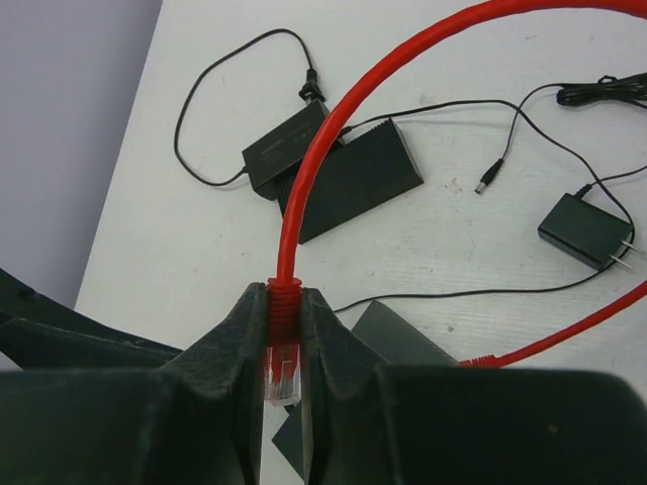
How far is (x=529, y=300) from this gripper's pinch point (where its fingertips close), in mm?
267

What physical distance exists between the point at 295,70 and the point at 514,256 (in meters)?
0.337

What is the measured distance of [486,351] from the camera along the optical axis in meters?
0.354

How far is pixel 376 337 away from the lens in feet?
1.221

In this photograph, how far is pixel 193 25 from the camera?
66.4 centimetres

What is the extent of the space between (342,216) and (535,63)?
219mm

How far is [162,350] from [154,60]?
25.70 inches

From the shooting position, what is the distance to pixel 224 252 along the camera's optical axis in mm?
509

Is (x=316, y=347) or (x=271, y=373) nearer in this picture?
(x=316, y=347)

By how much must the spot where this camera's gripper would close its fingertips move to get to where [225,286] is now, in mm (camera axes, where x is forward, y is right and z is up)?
(345, -98, -32)

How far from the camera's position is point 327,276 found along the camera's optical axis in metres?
0.438

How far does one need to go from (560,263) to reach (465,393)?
0.358 metres

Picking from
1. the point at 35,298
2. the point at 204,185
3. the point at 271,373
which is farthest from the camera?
the point at 204,185

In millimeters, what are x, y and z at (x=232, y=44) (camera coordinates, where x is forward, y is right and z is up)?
(606, -129, 278)

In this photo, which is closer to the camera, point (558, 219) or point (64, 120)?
point (558, 219)

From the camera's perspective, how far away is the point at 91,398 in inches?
1.22

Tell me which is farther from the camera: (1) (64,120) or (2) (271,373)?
(1) (64,120)

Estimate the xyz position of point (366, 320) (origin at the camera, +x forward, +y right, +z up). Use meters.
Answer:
(0.380, 0.036, -0.067)

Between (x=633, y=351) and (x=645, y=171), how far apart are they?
132mm

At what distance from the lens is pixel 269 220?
0.490m

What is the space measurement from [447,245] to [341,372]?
1.088 ft

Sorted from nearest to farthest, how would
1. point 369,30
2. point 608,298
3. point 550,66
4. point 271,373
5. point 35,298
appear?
1. point 271,373
2. point 35,298
3. point 608,298
4. point 550,66
5. point 369,30

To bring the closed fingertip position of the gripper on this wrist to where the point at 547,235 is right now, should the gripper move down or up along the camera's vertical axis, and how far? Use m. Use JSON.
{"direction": "up", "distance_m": 0.023}

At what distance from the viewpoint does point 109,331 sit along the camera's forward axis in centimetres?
17.5

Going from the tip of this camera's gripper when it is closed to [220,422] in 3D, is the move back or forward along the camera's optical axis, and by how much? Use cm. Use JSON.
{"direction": "back", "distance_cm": 10.2}

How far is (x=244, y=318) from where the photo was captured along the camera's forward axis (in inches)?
4.24

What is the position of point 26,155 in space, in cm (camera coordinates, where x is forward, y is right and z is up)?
(59.0, -42.1, 12.4)
